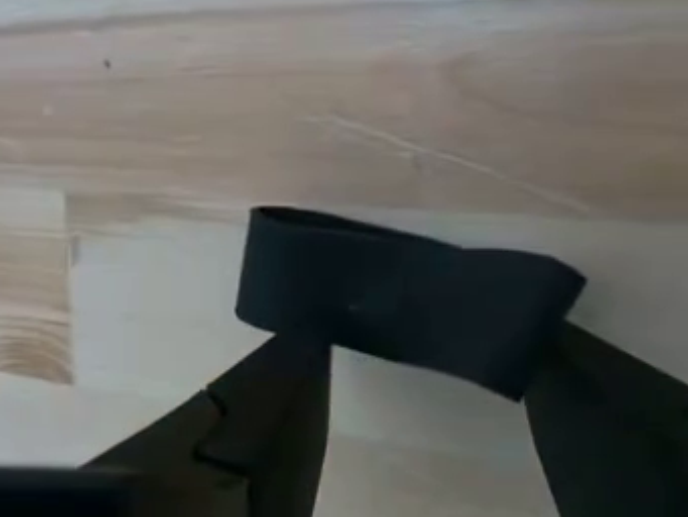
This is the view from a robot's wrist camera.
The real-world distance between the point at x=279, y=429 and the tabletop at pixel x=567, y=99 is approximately 2.5in.
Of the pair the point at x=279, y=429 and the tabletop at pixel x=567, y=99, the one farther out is the tabletop at pixel x=567, y=99.
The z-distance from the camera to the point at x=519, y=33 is 3.8in.
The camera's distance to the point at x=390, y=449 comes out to 4.6in.
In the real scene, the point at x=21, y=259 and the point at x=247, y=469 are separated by 4.0in, point to point.
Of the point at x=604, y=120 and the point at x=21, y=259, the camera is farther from the point at x=21, y=259.
